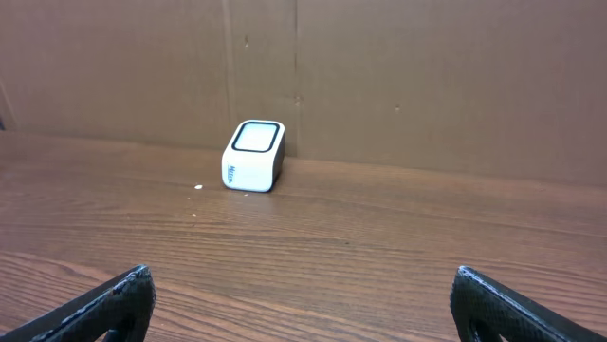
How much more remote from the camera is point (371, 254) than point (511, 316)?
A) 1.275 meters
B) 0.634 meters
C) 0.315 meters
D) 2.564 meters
C
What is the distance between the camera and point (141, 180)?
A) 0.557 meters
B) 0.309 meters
A
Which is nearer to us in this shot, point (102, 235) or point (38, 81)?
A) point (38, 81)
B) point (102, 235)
B
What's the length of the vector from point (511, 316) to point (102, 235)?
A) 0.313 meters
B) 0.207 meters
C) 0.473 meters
C
